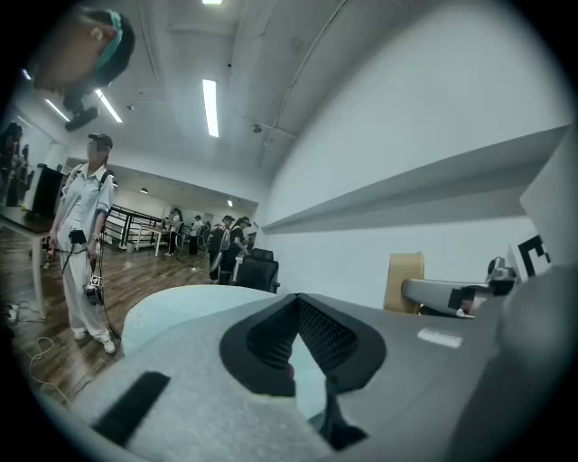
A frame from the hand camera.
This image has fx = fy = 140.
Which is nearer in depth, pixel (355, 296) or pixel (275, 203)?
pixel (355, 296)
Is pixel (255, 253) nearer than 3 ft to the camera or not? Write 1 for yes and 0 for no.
0
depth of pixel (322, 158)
about 3.5 ft
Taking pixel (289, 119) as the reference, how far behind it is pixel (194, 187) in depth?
about 3.5 ft
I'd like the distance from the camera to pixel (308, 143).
about 5.0 ft
